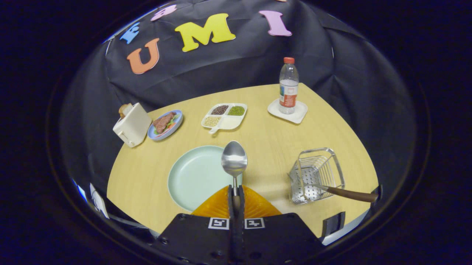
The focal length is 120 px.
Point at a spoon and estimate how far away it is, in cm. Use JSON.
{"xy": [233, 156], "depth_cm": 16.4}
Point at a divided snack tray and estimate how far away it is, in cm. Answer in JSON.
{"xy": [228, 122], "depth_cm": 41.8}
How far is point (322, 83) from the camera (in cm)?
68.7
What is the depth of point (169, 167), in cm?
31.8
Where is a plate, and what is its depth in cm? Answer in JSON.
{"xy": [199, 177], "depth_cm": 27.6}
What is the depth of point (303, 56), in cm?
55.4
